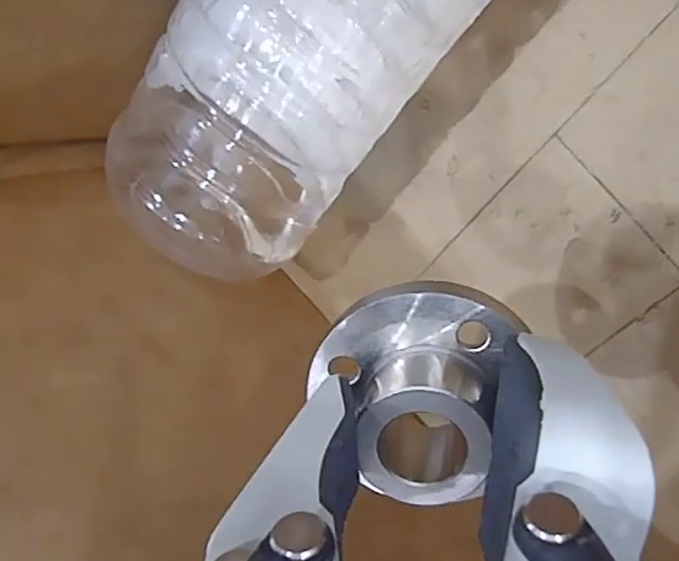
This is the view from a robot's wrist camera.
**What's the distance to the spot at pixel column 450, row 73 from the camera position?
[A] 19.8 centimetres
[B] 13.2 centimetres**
[A]

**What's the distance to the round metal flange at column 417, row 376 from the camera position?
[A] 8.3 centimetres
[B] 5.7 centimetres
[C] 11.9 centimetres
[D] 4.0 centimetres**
[C]

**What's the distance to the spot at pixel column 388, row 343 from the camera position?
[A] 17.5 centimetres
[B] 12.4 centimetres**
[B]

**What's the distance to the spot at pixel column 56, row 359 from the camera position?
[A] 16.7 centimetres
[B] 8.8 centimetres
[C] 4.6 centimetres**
[A]

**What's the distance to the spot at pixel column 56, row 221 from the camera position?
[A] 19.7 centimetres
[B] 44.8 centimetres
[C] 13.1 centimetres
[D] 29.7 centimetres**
[A]

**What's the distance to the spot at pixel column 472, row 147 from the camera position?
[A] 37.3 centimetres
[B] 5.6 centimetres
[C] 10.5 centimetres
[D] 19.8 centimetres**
[D]

